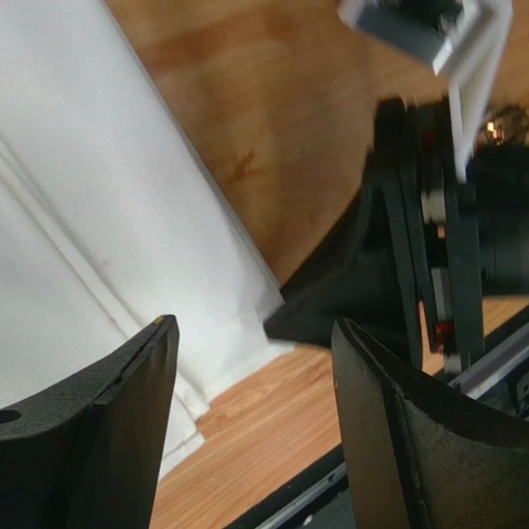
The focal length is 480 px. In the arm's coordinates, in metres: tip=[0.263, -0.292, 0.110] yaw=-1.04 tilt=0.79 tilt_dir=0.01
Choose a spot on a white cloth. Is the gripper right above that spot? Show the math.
White cloth: at (10, 220)
Spot straight below the gripper: (162, 263)
Error right in the picture ≈ -0.068 m
Error up in the picture ≈ 0.025 m
Picture right, in the arm's axes = (cos(yaw), sin(yaw)) = (cos(-1.04), sin(-1.04)) = (0.506, -0.862)
Picture up, in the arm's axes = (-sin(yaw), cos(yaw)) = (0.862, 0.506)
Move = error right · picture right + error up · picture up = -0.068 · (0.506, -0.862) + 0.025 · (0.862, 0.506) = (-0.013, 0.071) m
New position = tip + move = (0.263, -0.292) + (-0.013, 0.071) = (0.250, -0.221) m
Length of the move = √((-0.013)² + 0.071²) = 0.072 m
Lined up (within 0.02 m)? 0.072 ≥ 0.02, so no
